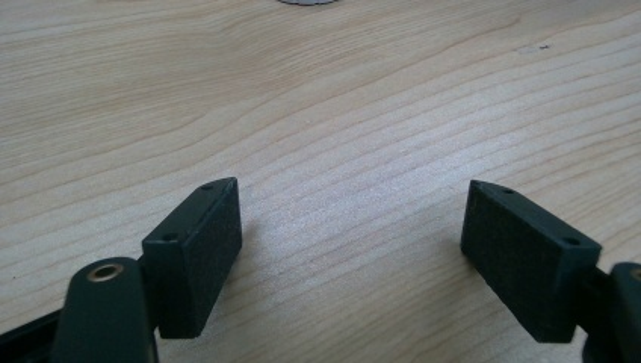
excess range of pixel <495, 152> relative to pixel <463, 342> ... 41 millimeters.
lens-to-pixel <353, 236> distance ... 152 millimeters.
pixel <342, 291> depth estimate ... 142 millimeters.
distance from pixel <393, 235> to pixel <463, 342> ... 52 millimeters.
distance pixel <353, 236> to pixel <342, 291> ... 25 millimeters.
